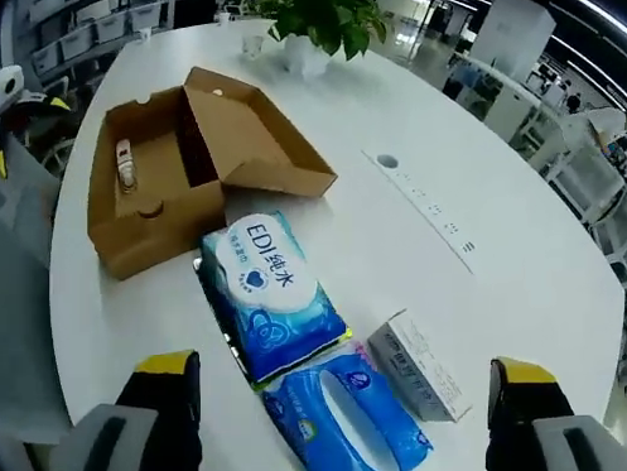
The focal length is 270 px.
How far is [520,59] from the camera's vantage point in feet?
9.624

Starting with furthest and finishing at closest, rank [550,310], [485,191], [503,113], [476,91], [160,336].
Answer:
[476,91]
[503,113]
[485,191]
[550,310]
[160,336]

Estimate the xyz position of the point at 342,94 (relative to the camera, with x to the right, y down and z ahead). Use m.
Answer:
(0.068, -0.372, 0.630)

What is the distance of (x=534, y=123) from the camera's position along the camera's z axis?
6.520 ft

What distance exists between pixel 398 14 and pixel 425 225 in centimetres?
669.0

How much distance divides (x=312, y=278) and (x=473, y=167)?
0.521 metres

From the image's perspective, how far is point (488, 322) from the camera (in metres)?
0.294

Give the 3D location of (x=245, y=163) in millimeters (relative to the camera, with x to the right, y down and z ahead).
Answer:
(-64, -66, 237)

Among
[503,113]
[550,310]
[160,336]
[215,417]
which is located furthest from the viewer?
[503,113]

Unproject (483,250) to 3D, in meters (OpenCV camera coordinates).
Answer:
(0.276, 0.025, 0.372)

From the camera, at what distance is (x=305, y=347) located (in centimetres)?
21.7

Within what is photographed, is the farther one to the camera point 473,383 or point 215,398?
point 473,383

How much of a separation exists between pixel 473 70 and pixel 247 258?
4.508 metres

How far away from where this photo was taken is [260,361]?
19.8 centimetres

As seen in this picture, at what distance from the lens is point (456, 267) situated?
0.343 m

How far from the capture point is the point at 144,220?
0.223 meters

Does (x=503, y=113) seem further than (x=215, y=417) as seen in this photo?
Yes

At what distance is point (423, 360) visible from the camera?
19.8 centimetres

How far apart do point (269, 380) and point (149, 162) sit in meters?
0.380

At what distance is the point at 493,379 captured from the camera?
0.268ft

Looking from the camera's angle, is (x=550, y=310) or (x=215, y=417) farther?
(x=550, y=310)

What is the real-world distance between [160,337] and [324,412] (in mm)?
182

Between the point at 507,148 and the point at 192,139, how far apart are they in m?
0.894
